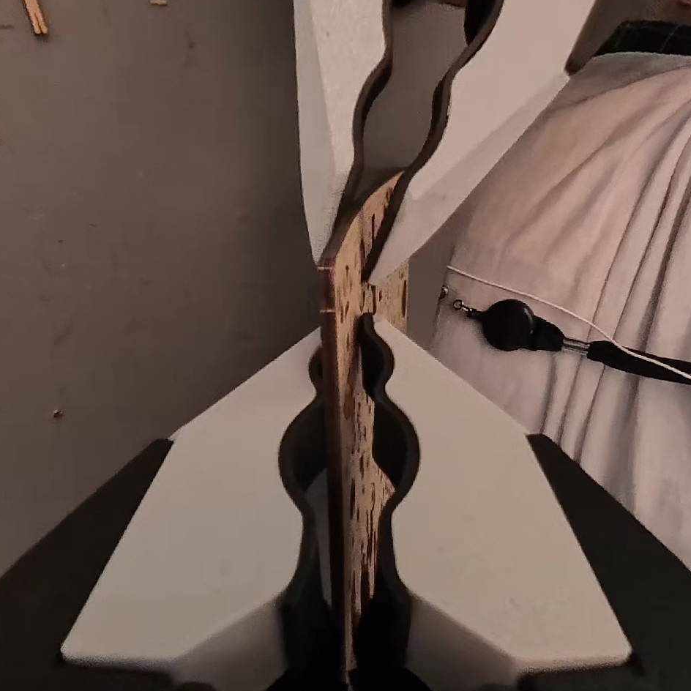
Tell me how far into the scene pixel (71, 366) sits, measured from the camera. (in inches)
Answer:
~7.5 inches
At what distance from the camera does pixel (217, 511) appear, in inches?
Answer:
~3.2 inches
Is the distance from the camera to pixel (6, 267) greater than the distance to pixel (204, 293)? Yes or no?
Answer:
no
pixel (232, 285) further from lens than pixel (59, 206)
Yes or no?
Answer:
yes
